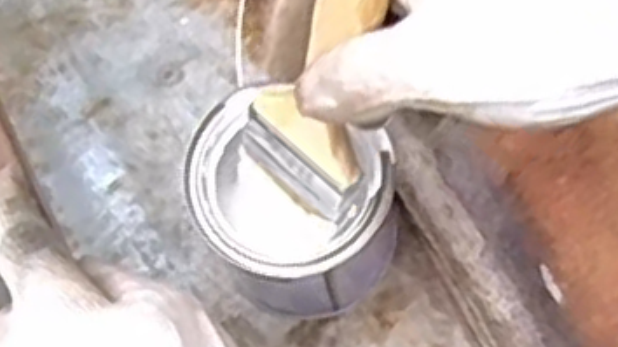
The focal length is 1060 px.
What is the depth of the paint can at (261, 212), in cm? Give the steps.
Edge pixels: (260, 87), (261, 309)
Actual size ≈ 10.4 cm
Size in pixels = sqrt((261 - 260)^2 + (309 - 87)^2) = 222 px
Depth = focal length * actual size / size in pixels = 1060 * 10.4 / 222 = 49.7 cm
